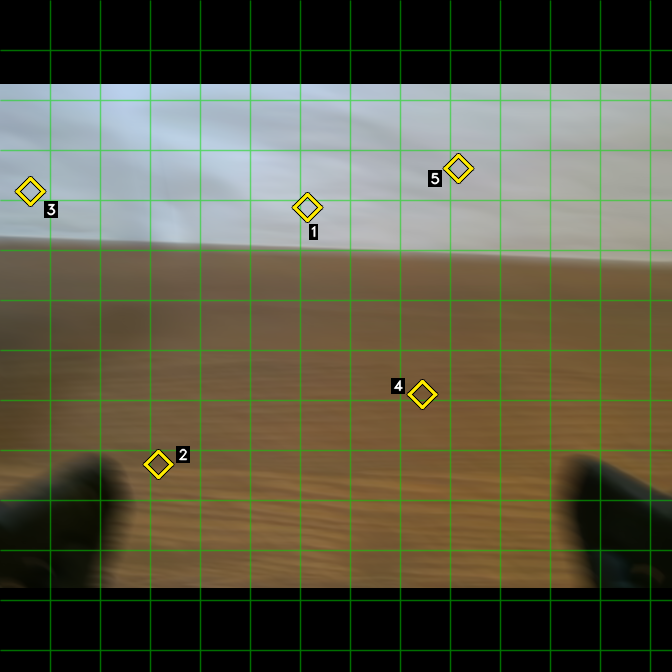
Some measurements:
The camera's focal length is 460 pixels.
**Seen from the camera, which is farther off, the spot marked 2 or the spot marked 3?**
The spot marked 3 is farther.

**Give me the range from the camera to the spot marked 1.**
59.1 cm, roughly.

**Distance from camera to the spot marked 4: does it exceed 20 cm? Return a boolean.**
True

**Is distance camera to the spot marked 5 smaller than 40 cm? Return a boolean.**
False

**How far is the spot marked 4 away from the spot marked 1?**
Somewhere around 31.9 cm.

